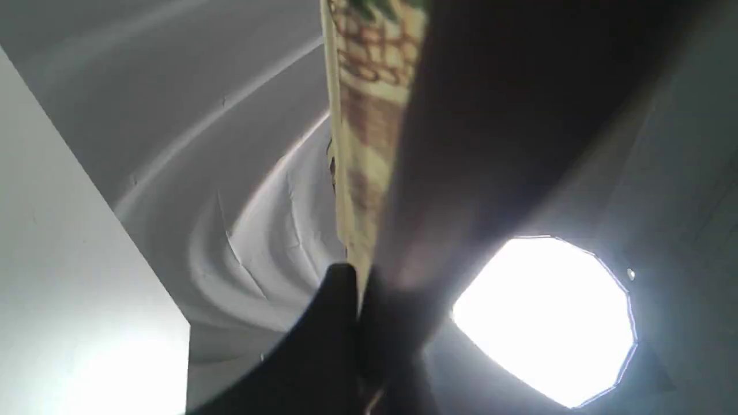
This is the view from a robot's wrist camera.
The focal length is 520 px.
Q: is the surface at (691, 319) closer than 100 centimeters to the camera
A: no
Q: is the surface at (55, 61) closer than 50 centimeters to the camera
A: no
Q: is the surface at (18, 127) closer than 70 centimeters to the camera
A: yes
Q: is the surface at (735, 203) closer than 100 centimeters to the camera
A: no
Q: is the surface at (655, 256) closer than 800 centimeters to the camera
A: yes
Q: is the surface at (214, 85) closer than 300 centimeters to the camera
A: yes
